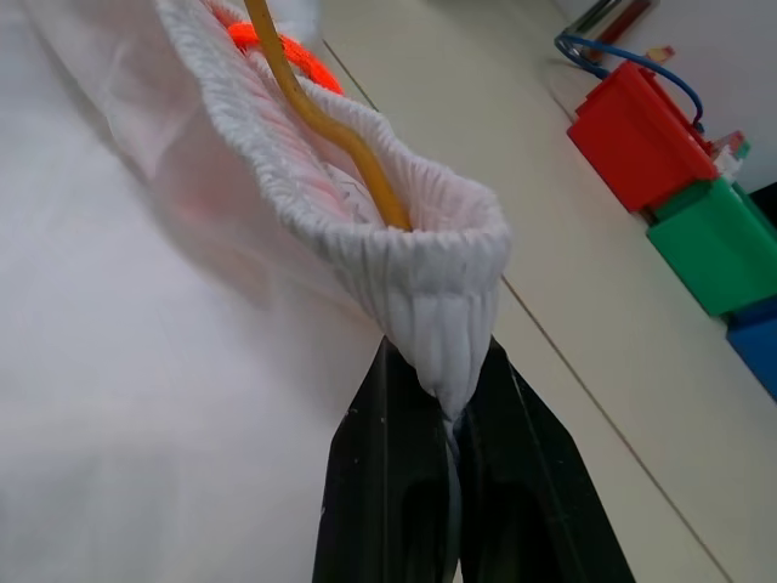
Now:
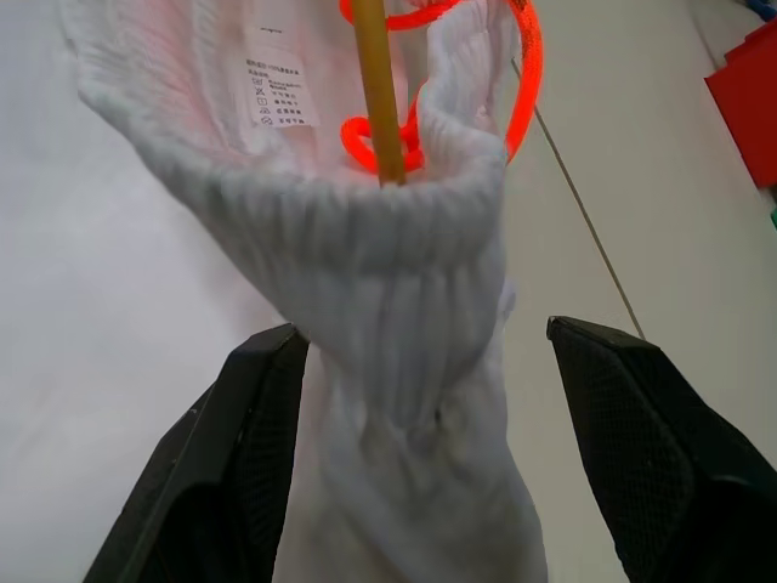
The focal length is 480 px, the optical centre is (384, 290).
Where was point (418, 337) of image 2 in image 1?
moved
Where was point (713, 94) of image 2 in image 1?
[574, 142]
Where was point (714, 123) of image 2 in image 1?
[581, 165]
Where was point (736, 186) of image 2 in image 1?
[611, 214]
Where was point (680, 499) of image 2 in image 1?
on the gripper
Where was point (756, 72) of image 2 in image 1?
[602, 122]
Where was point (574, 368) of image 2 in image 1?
on the gripper
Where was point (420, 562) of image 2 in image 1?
out of view
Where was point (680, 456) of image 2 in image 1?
on the gripper
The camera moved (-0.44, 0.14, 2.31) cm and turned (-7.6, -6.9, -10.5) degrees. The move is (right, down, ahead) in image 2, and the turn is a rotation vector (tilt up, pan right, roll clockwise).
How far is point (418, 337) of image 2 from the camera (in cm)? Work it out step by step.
Same point in image 1: it moved, so can't triangulate
Depth: about 6.5 cm
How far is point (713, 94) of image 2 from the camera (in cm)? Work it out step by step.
Same point in image 1: (574, 142)
Lens distortion: small
Without the rotation = (574, 142) rotated by (7.6, 6.9, 10.5) degrees = (689, 105)
Parallax in x = 689 - 713 = -24 px
Pixels from centre = 689 - 384 = 305 px
Depth = (focal length * move right - pixels from centre * move ahead) / parallax = (480 * (-0.44) - 305 * 2.31) / (-24) = (-211.2 - 704.55) / (-24) = -915.75 / (-24) = 38.2 cm
